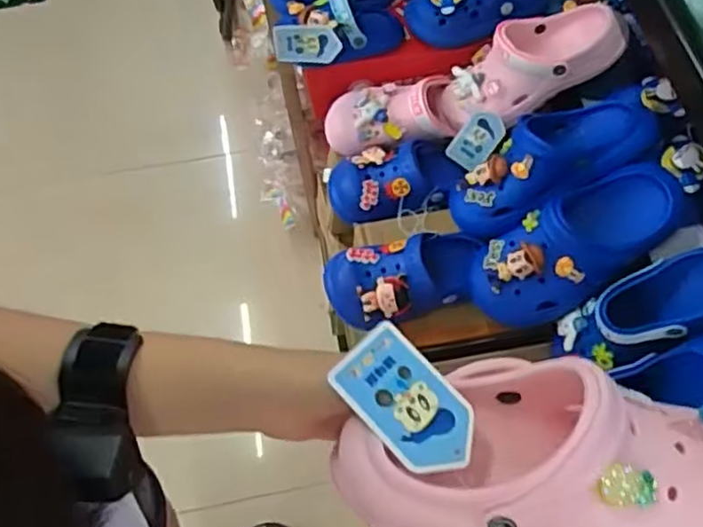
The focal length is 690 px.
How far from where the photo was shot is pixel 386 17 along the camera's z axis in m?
0.863

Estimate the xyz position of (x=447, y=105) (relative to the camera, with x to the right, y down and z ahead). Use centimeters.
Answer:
(11.7, -19.3, 82.3)

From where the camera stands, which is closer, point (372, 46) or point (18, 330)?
point (18, 330)

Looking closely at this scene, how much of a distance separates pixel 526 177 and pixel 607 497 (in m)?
0.448

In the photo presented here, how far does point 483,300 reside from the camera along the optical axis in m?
0.713

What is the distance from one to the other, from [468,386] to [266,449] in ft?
3.374

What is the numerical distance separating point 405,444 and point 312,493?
103.7 cm

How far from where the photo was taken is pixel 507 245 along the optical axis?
0.706m

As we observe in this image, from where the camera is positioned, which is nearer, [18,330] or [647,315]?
[18,330]

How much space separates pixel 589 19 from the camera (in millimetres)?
756

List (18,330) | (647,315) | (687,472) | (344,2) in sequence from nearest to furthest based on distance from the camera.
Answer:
(687,472)
(18,330)
(647,315)
(344,2)

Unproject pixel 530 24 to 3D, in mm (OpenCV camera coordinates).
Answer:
(210, -281, 789)

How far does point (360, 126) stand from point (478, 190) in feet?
0.592

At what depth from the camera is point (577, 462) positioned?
314mm

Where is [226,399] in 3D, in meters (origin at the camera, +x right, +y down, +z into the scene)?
(-0.069, 0.076, 0.390)

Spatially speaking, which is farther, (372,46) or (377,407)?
(372,46)

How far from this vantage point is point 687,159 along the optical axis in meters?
0.700

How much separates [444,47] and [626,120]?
254mm

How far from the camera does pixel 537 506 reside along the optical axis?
0.319 m

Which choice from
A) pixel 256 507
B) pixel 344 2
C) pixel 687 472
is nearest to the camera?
pixel 687 472

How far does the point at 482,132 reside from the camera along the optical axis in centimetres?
81.1

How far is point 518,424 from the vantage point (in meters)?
0.384

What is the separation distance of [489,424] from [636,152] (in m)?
0.451
